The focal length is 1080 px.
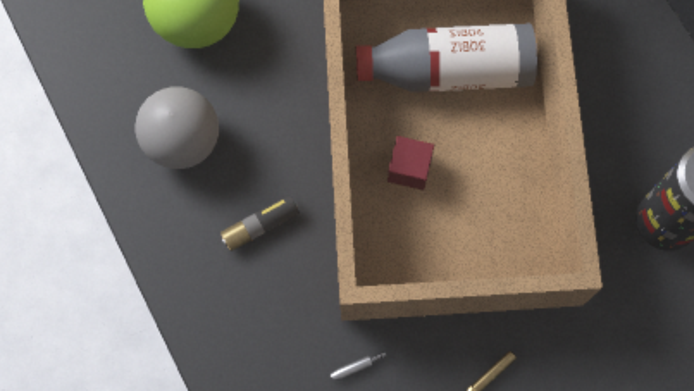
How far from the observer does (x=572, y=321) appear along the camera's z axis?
883mm

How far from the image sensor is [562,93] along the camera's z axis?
0.859m

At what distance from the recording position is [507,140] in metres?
0.924

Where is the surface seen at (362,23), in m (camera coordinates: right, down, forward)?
(0.014, -0.153, 0.956)

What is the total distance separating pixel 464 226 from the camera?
35.57 inches

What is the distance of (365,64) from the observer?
2.959ft

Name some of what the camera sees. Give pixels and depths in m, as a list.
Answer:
- battery (259,223): 0.891 m
- bottle (453,59): 0.890 m

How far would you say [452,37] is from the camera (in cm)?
89.5

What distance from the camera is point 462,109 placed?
3.060 ft

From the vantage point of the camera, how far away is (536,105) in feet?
3.060
